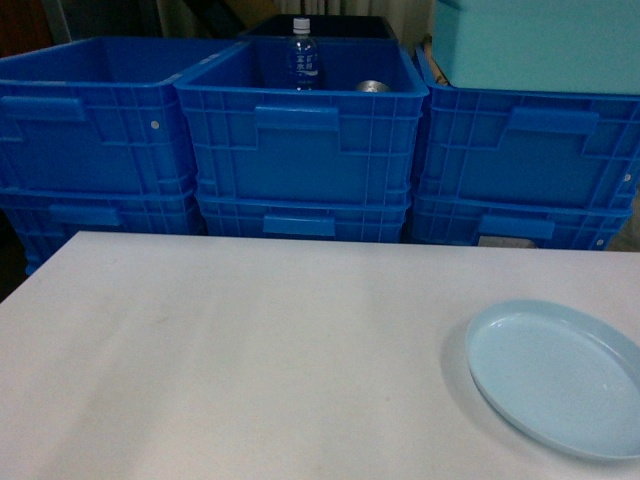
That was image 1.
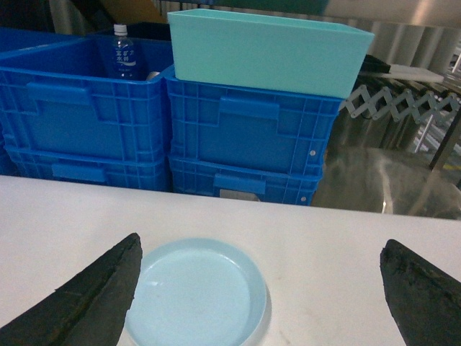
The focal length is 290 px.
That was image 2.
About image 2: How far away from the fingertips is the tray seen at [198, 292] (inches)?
12.6 inches
